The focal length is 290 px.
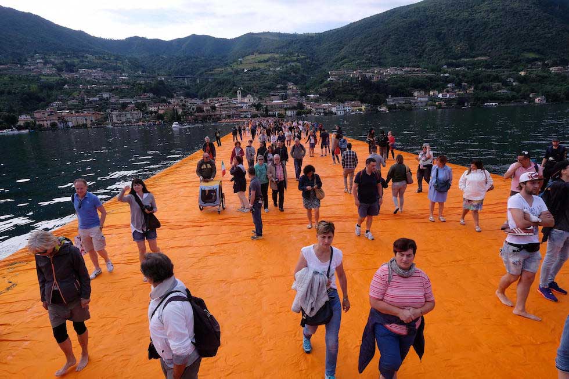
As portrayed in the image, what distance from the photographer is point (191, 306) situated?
192 centimetres

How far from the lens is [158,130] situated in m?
74.6

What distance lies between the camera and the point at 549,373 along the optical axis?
2.81 meters

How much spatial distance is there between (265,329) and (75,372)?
2.07 metres

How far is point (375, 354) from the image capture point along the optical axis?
10.5 ft

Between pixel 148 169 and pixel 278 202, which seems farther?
pixel 148 169

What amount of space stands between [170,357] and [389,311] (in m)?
1.60

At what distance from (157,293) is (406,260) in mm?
1759

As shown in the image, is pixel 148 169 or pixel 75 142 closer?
pixel 148 169

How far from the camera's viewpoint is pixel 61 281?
2797 mm

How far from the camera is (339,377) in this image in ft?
9.42

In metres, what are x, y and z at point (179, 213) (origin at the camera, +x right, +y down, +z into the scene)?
(-2.91, 0.68, 8.05)

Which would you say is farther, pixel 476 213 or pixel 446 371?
pixel 476 213

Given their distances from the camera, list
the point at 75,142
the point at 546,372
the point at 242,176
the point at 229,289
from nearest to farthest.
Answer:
1. the point at 546,372
2. the point at 229,289
3. the point at 242,176
4. the point at 75,142

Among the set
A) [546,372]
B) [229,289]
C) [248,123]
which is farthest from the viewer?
[248,123]

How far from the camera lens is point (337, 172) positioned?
1205 cm

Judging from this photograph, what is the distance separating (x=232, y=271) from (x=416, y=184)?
7.39 metres

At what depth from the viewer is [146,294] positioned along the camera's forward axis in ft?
14.5

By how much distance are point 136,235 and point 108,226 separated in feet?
11.3

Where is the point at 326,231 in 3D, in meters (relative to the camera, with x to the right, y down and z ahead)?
(0.37, 0.37, 2.52)

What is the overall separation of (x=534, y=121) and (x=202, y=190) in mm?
54829

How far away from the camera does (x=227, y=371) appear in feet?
9.93

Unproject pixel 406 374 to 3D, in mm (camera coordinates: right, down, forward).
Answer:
(1213, 1832, 2877)
